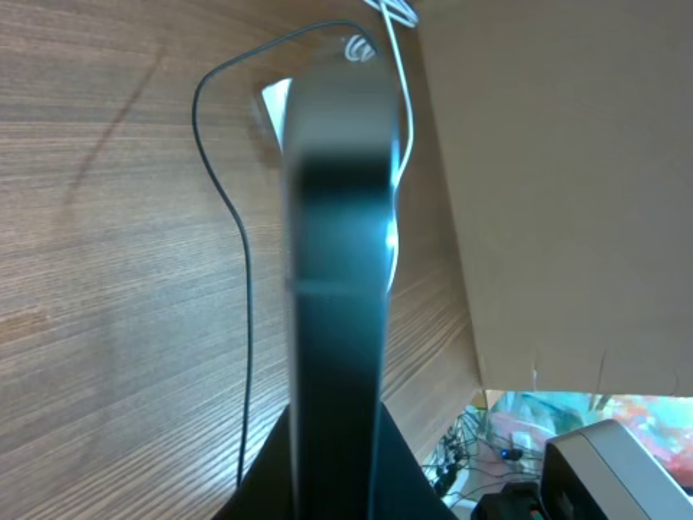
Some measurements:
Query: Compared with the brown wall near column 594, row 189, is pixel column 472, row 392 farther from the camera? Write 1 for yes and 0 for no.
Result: 1
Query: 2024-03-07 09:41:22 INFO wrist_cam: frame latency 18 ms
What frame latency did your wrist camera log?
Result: 18 ms
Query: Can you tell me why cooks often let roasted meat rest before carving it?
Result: Resting helps the meat keep more of its juices when it is cut.
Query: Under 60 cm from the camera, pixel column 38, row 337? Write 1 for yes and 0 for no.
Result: 1
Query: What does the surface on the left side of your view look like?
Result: It is a brown surface with a streaky wood grain.
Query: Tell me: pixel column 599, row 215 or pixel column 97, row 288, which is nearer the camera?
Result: pixel column 97, row 288
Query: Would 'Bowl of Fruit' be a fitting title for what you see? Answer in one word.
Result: No
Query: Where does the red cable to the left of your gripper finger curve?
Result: That cable is black, not red.
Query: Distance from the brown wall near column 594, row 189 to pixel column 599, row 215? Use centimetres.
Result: 4.5 cm
